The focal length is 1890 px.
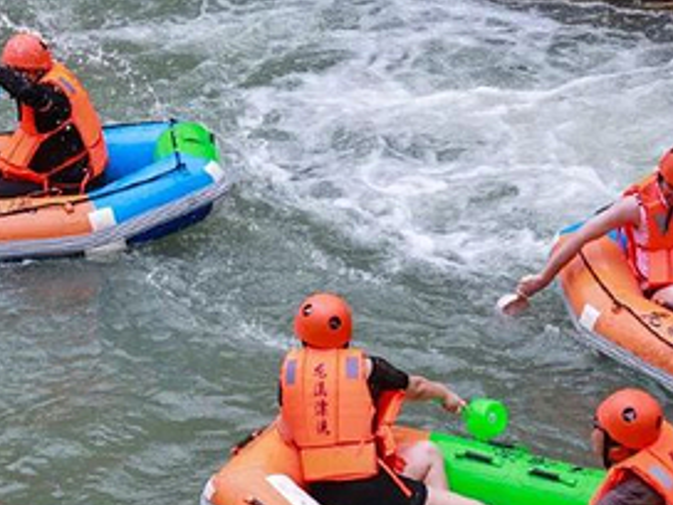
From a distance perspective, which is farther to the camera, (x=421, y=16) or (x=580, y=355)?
(x=421, y=16)

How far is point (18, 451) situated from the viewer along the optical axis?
8781 mm

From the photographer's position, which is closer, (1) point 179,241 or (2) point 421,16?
(1) point 179,241

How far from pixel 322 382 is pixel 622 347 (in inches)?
84.2

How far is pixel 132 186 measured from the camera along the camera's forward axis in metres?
10.3

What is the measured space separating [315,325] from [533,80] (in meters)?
5.37

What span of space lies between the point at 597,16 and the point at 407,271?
3.93 m

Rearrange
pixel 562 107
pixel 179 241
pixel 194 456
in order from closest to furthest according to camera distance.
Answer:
pixel 194 456 < pixel 179 241 < pixel 562 107

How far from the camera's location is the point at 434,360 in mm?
9620

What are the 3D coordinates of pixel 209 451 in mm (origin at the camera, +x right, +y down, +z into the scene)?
(-593, 926, 8822)

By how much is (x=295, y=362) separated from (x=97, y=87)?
5.26 m

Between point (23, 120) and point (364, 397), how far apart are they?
11.1 feet

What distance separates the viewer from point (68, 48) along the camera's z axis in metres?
13.2

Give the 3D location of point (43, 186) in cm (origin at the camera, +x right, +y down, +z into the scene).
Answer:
(-163, -36, 1045)

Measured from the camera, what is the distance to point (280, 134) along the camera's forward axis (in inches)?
476

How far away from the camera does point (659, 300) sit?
31.3 ft

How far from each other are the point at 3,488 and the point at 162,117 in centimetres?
414

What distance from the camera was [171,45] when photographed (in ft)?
43.7

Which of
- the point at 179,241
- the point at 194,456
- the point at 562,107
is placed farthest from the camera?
the point at 562,107

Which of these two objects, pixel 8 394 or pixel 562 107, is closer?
pixel 8 394

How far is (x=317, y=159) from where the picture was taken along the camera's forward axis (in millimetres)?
11769

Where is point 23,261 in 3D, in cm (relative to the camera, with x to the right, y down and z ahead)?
(-170, 5, 1024)

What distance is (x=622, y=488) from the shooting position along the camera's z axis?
23.6ft
